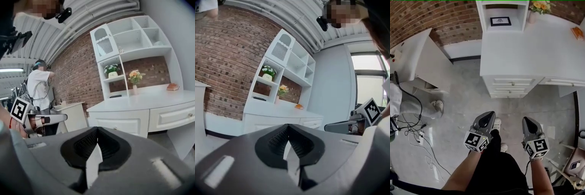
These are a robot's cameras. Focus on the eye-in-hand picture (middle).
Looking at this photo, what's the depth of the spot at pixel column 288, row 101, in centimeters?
approx. 110.5 centimeters
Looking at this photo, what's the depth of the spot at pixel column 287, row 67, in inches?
approx. 40.2 inches
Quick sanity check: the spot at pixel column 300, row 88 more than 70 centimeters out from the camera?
yes
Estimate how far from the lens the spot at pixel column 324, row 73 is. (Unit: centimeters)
approx. 131.8 centimeters
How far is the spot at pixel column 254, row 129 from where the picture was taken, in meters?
approx. 0.237 meters
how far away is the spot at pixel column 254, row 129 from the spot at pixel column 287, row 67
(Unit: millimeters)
approx. 1076 millimeters
